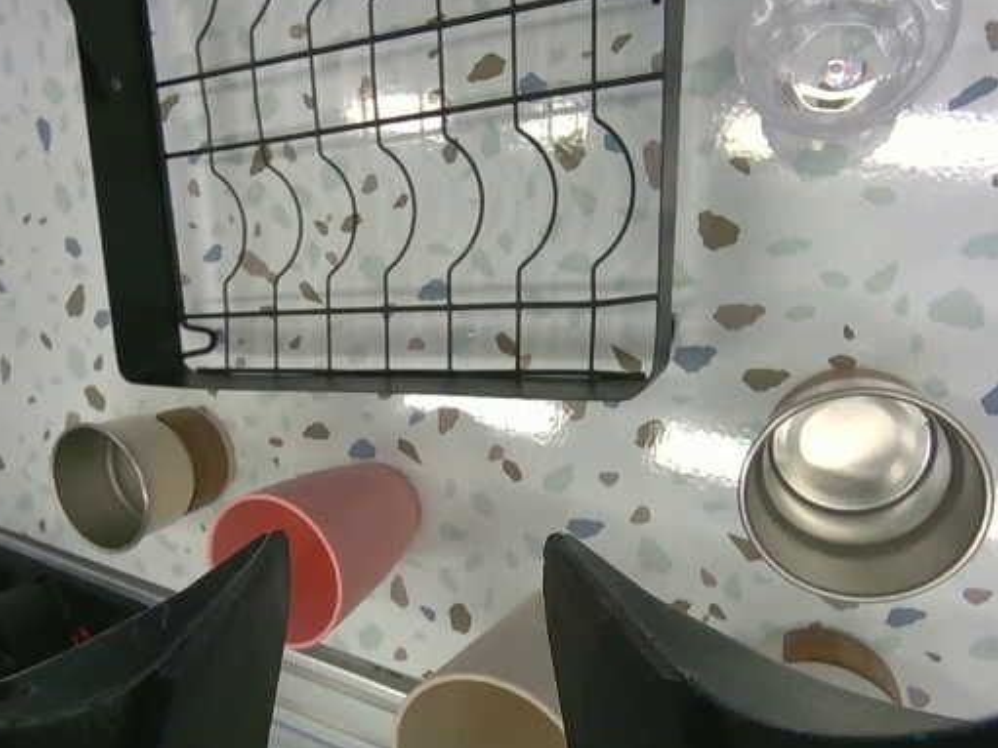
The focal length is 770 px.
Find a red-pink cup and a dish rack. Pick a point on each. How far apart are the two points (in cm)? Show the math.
Red-pink cup: at (348, 520), depth ≈ 36.4 cm
Dish rack: at (381, 184), depth ≈ 40.2 cm
Offset in the image plane ≈ 17.3 cm
Depth offset = 40.2 - 36.4 = 3.8 cm
Straight-line distance = √(offset in the image plane² + depth offset²) = √(17.3² + 3.8²) = 17.7 cm
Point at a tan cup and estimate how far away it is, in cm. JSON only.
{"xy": [477, 739], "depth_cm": 36.1}
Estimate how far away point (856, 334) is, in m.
0.323
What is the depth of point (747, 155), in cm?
32.5
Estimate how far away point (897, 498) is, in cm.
32.8
